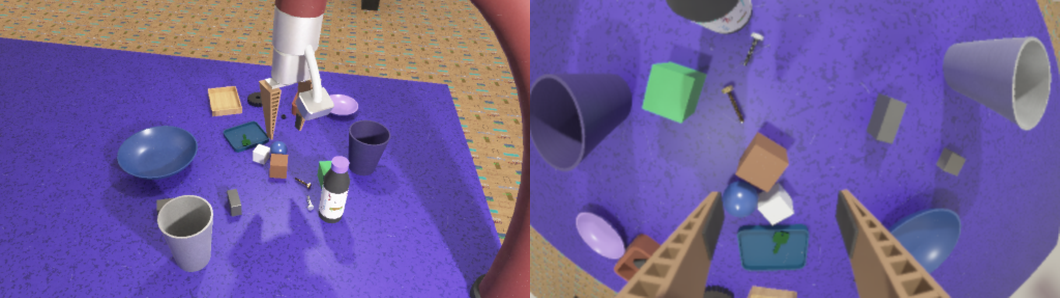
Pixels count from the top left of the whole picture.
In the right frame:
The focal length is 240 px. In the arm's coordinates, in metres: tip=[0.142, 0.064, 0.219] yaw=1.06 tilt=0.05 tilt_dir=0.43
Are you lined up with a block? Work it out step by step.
Block: pixel (763, 162)
Going straight down, the gripper lands at: (773, 125)
Offset right in the picture ~ -0.011 m
Offset up in the picture ~ -0.025 m
Picture right, in the arm's axes = (cos(yaw), sin(yaw)) = (cos(1.06), sin(1.06)) = (0.489, 0.872)
Picture up, in the arm's axes = (-sin(yaw), cos(yaw)) = (-0.872, 0.489)
Move = offset right * picture right + offset up * picture up = -0.011 * (0.489, 0.872) + (-0.025) * (-0.872, 0.489) = (0.016, -0.022) m
New position = tip + move = (0.142, 0.064) + (0.016, -0.022) = (0.158, 0.042) m
Distance to move = sqrt(0.016**2 + (-0.022)**2) = 0.027 m
Lined up (within 0.02 m)? 0.027 >= 0.02, so no
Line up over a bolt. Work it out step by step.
Bolt: pixel (733, 103)
Going straight down, the gripper lands at: (773, 125)
Offset right in the picture ~ -0.038 m
Offset up in the picture ~ 0.027 m
Picture right, in the arm's axes = (cos(yaw), sin(yaw)) = (cos(1.06), sin(1.06)) = (0.489, 0.872)
Picture up, in the arm's axes = (-sin(yaw), cos(yaw)) = (-0.872, 0.489)
Move = offset right * picture right + offset up * picture up = -0.038 * (0.489, 0.872) + 0.027 * (-0.872, 0.489) = (-0.042, -0.020) m
New position = tip + move = (0.142, 0.064) + (-0.042, -0.020) = (0.100, 0.044) m
Distance to move = sqrt((-0.042)**2 + (-0.020)**2) = 0.047 m
Lined up before the move (within 0.02 m)? 0.047 >= 0.02, so no
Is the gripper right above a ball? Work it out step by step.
Ball: pixel (740, 199)
Going straight down, the gripper lands at: (773, 125)
Offset right in the picture ~ -0.035 m
Offset up in the picture ~ -0.066 m
Picture right, in the arm's axes = (cos(yaw), sin(yaw)) = (cos(1.06), sin(1.06)) = (0.489, 0.872)
Picture up, in the arm's axes = (-sin(yaw), cos(yaw)) = (-0.872, 0.489)
Move = offset right * picture right + offset up * picture up = -0.035 * (0.489, 0.872) + (-0.066) * (-0.872, 0.489) = (0.040, -0.063) m
New position = tip + move = (0.142, 0.064) + (0.040, -0.063) = (0.182, 0.001) m
Distance to move = sqrt(0.040**2 + (-0.063)**2) = 0.075 m
Lined up (within 0.02 m)? 0.075 >= 0.02, so no
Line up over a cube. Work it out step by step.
Cube: pixel (673, 91)
Going straight down, the gripper lands at: (773, 125)
Offset right in the picture ~ -0.086 m
Offset up in the picture ~ 0.047 m
Picture right, in the arm's axes = (cos(yaw), sin(yaw)) = (cos(1.06), sin(1.06)) = (0.489, 0.872)
Picture up, in the arm's axes = (-sin(yaw), cos(yaw)) = (-0.872, 0.489)
Move = offset right * picture right + offset up * picture up = -0.086 * (0.489, 0.872) + 0.047 * (-0.872, 0.489) = (-0.083, -0.052) m
New position = tip + move = (0.142, 0.064) + (-0.083, -0.052) = (0.059, 0.012) m
Distance to move = sqrt((-0.083)**2 + (-0.052)**2) = 0.098 m
Lined up before the move (within 0.02 m)? 0.098 >= 0.02, so no
